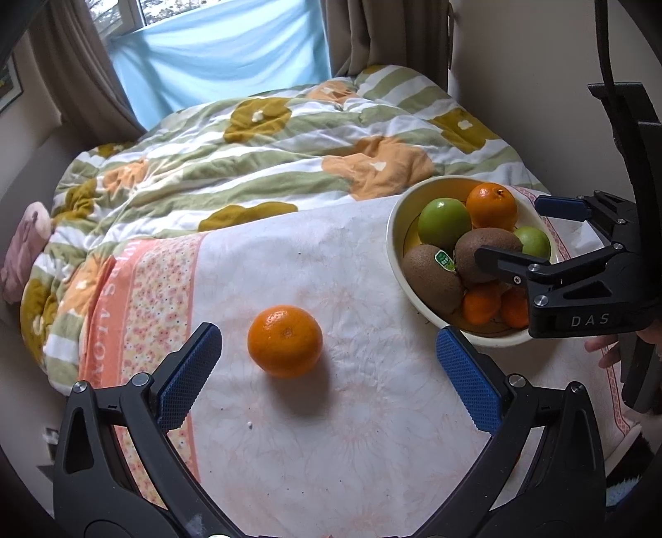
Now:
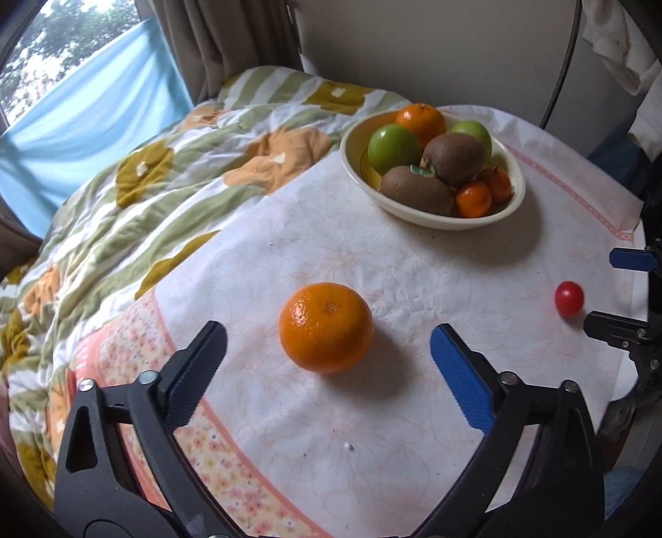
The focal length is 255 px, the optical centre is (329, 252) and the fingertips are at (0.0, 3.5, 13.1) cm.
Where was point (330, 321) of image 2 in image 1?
[279, 341]
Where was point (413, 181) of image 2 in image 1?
[428, 268]
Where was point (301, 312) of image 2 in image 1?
[271, 322]
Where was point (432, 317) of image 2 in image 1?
[372, 385]
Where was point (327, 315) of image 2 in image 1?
[281, 336]
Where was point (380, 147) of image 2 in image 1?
[430, 217]
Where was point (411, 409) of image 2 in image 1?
[305, 435]
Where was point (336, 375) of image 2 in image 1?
[273, 377]
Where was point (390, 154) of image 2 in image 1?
[435, 229]
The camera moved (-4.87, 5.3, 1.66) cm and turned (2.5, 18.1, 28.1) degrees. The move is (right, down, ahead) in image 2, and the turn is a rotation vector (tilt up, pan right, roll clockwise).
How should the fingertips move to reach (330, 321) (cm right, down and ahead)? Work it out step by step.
Match in image 1: (279, 341)
Lens distortion: small
Without the rotation = (279, 341) rotated by (-2.5, -18.1, -28.1) degrees = (248, 397)
Disparity in x = 248 - 330 = -82 px
Pixels from centre = 248 - 329 = -81 px
Depth = (focal length * move right - pixels from centre * move ahead) / disparity = (255 * (-4.87) - (-81) * 1.66) / (-82) = (-1241.85 - (-134.46)) / (-82) = -1107.39 / (-82) = 13.5 cm
Right of the camera = (x - centre x) * depth / focal length = (330 - 329) * 13.5 / 255 = 0.1 cm
Down from the camera = (y - centre y) * depth / focal length = (321 - 252) * 13.5 / 255 = 3.7 cm
Offset = (right, down, depth) - fingertips = (0.1, 3.7, 13.5) - (0.0, 3.5, 13.1) = (0.1, 0.2, 0.4) cm
If I closed now, would that point be between the fingertips? yes
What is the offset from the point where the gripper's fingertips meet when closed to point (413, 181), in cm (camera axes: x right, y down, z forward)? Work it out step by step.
Match in image 1: (428, 268)
Lens distortion: small
Without the rotation = (428, 268) rotated by (-2.5, -18.1, -28.1) degrees = (345, 251)
Disparity in y = 251 - 181 = 70 px
Pixels from centre = 251 - 252 = -1 px
Depth = (focal length * move down - pixels from centre * move ahead) / disparity = (255 * 5.3 - (-1) * 1.66) / 70 = (1351.5 - (-1.66)) / 70 = 1353.16 / 70 = 19.3 cm
Right of the camera ≈ 6.8 cm
Down from the camera ≈ -5.7 cm
Offset = (right, down, depth) - fingertips = (6.8, -5.7, 19.3) - (0.0, 3.5, 13.1) = (6.8, -9.2, 6.2) cm
If I closed now, would that point be between the fingertips? no
